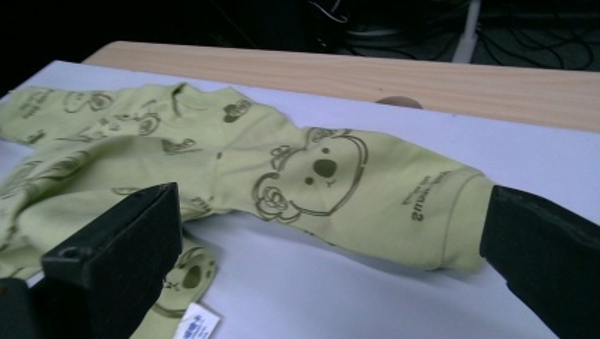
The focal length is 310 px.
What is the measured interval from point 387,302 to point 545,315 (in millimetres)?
98

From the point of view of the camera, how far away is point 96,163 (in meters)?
0.268

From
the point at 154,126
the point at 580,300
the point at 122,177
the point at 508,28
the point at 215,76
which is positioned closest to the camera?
the point at 580,300

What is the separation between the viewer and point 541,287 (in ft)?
0.232

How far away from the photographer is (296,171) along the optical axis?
8.37 inches

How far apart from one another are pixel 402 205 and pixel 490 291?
0.199 feet

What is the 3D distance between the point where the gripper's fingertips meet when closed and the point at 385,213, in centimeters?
8.6

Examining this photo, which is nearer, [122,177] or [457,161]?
[457,161]

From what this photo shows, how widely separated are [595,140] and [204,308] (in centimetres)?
26.2

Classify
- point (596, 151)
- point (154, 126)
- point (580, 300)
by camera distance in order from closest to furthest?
point (580, 300) → point (596, 151) → point (154, 126)

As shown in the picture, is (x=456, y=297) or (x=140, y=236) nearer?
(x=140, y=236)

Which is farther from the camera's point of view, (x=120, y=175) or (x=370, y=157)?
(x=120, y=175)

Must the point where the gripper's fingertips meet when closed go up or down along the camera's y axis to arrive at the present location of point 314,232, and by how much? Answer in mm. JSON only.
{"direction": "down", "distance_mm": 30}

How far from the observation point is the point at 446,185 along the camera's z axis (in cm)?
18.0

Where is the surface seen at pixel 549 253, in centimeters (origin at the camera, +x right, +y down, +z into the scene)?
(5.6, 1.9, 6.8)

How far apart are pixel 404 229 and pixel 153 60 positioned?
456mm

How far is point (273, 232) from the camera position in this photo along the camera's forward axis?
20.4 cm

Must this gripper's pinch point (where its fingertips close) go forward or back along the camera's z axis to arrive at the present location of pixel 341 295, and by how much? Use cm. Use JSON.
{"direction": "forward", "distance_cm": 5.6}

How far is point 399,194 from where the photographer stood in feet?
0.638

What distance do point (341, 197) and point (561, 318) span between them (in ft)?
0.479

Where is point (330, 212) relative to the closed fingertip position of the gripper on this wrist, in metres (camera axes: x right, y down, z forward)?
(0.012, 0.019, 0.090)

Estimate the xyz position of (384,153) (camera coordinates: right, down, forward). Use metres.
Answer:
(0.057, -0.012, 0.206)

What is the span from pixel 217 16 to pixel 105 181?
1214 millimetres

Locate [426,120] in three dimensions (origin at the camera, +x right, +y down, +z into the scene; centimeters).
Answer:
(9.8, -3.8, 23.4)

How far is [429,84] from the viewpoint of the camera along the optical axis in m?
0.291

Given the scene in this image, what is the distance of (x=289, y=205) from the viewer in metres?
0.206

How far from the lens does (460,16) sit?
1.394m
